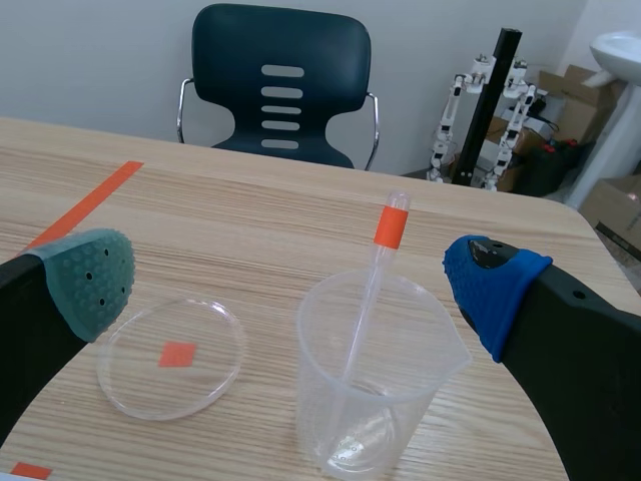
**Question:** Find the distance between the spot at (369, 291) and the camera. Tell me briefly.
**Answer:** Somewhere near 19.9 cm.

**Question:** The spot at (68, 350) is how far from the camera? Tell me briefly.
**Answer:** Approximately 8.8 cm.

**Question:** I need to know if the spot at (621, 226) is closer than 70 cm to the camera.
**Answer:** no

**Question:** what depth is the spot at (307, 157) at
Tell me briefly.
**Answer:** About 114.6 cm.

**Question:** Which of the two, the spot at (421, 187) or the spot at (288, 96), is further from the camera? Tell me briefly.
**Answer:** I'd go with the spot at (288, 96).

